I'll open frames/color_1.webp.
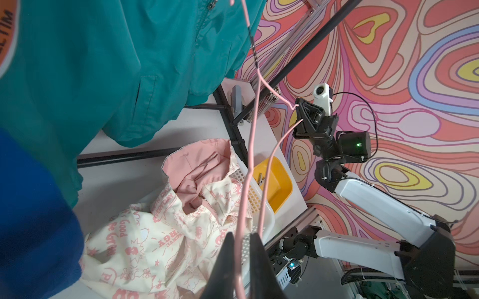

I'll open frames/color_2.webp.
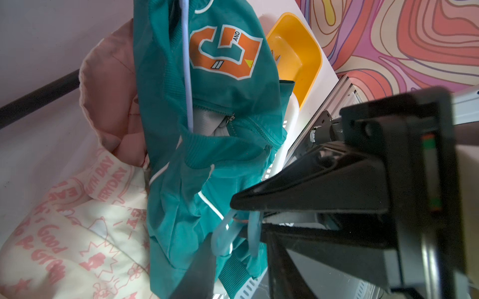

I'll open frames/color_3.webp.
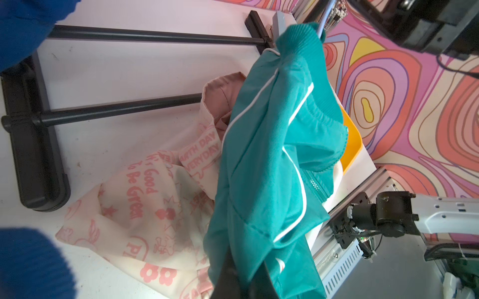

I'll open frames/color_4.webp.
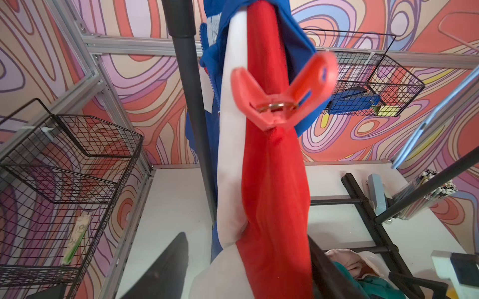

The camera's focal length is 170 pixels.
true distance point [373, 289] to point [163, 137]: 30in.
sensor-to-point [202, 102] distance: 7in.
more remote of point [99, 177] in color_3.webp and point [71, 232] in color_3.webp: Point [99, 177] in color_3.webp.
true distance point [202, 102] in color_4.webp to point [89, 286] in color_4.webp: 23in.
